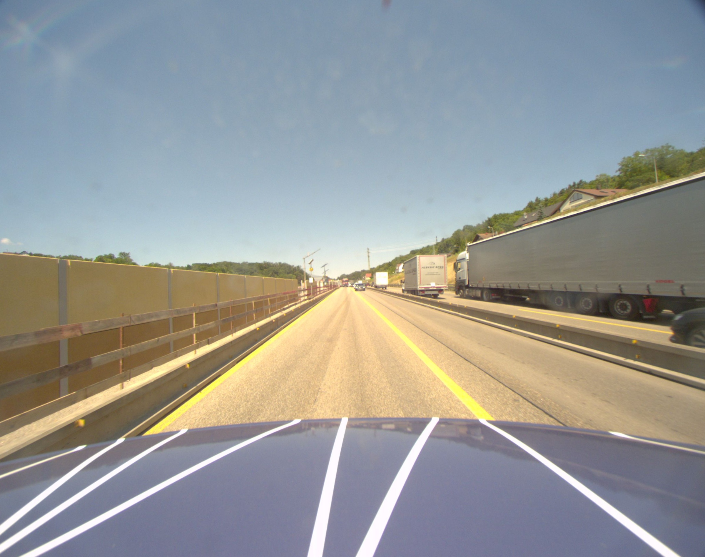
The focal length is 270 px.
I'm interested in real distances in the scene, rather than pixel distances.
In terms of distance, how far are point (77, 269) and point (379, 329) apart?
10.3m

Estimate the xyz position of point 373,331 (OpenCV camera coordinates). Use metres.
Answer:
(0.68, 1.76, 8.73)

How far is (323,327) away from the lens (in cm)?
1005

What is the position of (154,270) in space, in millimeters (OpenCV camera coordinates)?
(-9206, -349, 12187)

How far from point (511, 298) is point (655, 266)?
8.35m

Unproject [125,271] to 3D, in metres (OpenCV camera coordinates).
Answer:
(-9.21, -0.27, 10.61)

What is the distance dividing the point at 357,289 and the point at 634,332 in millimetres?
47248

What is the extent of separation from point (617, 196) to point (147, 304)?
54.0m

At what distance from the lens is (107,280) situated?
9.75 metres

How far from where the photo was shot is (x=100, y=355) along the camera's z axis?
9.21 m

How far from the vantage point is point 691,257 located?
7.13m

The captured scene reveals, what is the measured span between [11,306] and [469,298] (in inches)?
854

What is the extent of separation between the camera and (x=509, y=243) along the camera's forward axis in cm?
1478

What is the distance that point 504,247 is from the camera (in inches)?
595

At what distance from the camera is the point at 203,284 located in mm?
16206

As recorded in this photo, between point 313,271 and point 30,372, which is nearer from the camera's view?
point 30,372

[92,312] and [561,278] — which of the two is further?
[561,278]

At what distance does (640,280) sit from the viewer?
8.30m

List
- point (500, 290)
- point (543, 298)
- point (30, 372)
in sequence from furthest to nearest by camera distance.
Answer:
point (500, 290) → point (543, 298) → point (30, 372)

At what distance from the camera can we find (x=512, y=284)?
14.5 metres

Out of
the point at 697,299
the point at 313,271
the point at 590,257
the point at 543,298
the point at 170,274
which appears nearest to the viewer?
the point at 697,299

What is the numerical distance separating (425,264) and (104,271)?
17.6 m

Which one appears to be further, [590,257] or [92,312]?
[590,257]
